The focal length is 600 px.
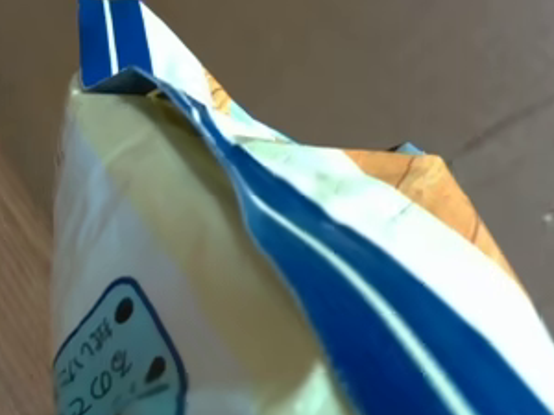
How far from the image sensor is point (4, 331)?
262mm

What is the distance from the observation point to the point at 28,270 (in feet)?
0.99

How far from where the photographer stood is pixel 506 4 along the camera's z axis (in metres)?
0.27

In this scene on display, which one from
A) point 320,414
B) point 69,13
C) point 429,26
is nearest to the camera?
point 320,414

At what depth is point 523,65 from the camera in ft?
0.89

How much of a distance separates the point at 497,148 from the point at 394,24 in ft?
0.25

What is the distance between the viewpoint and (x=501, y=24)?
0.27 metres

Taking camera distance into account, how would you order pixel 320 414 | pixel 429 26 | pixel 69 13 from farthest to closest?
1. pixel 69 13
2. pixel 429 26
3. pixel 320 414

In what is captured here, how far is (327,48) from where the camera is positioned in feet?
0.98

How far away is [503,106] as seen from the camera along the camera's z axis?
0.27 metres

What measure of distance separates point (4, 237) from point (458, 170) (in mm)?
225

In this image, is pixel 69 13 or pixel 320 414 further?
pixel 69 13

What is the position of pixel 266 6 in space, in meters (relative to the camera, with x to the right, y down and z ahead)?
(-0.006, -0.102, 0.308)

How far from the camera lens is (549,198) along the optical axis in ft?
0.88

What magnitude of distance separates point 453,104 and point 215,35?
0.413 feet

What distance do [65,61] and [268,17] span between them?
12.5 centimetres

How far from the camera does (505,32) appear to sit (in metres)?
0.27

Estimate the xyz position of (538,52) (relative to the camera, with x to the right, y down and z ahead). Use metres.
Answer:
(0.113, -0.067, 0.269)

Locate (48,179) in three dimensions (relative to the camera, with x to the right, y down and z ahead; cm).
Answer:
(-13.4, -1.6, 34.5)

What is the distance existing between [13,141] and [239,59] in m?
0.15

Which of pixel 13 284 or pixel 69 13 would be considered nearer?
pixel 13 284

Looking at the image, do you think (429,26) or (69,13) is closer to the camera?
(429,26)

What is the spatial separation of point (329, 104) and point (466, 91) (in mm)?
63
